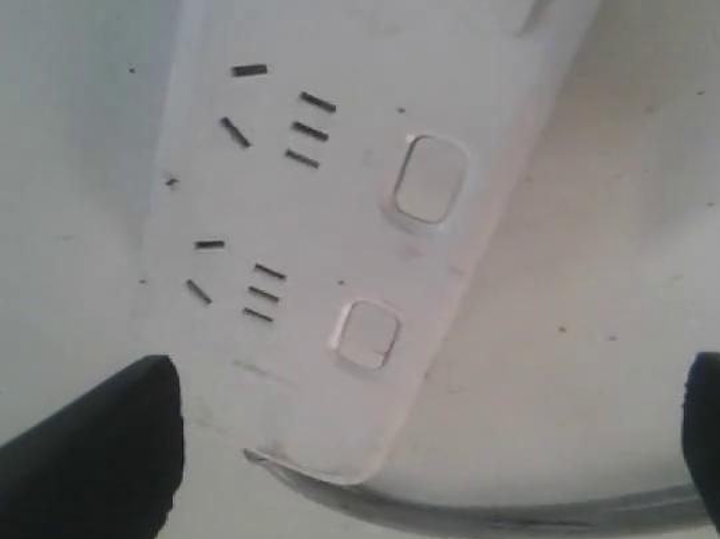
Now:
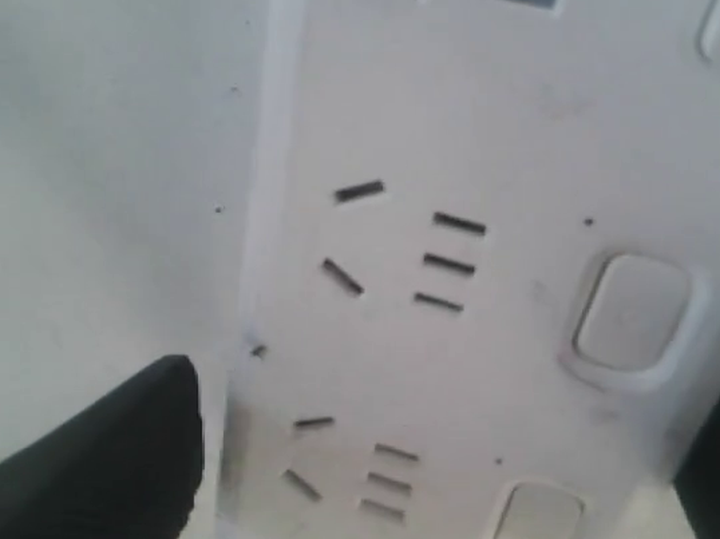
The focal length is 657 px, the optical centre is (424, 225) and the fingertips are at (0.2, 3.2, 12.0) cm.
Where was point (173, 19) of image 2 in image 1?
out of view
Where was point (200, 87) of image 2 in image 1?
out of view
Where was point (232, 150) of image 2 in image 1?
[143, 24]
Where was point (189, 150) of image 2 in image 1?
[108, 19]
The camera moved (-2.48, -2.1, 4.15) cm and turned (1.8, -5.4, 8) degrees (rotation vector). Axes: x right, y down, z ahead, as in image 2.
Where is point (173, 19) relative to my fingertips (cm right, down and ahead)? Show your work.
Same point in image 1: out of view, so can't triangulate
Depth ~ 12.3 cm
Right of the camera = (x - centre x) * depth / focal length = (173 - 424) * 12.3 / 657 = -4.7 cm
Down from the camera = (y - centre y) * depth / focal length = (19 - 225) * 12.3 / 657 = -3.9 cm
Offset = (right, down, depth) - fingertips = (-4.7, -3.9, 12.3) - (0.2, 3.2, 12.0) = (-4.9, -7.1, 0.3) cm
Would closing now pinch that exact spot? no
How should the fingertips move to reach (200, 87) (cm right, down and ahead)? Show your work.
Same point in image 1: out of view, so can't triangulate
Depth ~ 12.8 cm
Right of the camera = (x - centre x) * depth / focal length = (200 - 424) * 12.8 / 657 = -4.4 cm
Down from the camera = (y - centre y) * depth / focal length = (87 - 225) * 12.8 / 657 = -2.7 cm
Offset = (right, down, depth) - fingertips = (-4.4, -2.7, 12.8) - (0.2, 3.2, 12.0) = (-4.6, -5.9, 0.8) cm
Would closing now pinch that exact spot? no
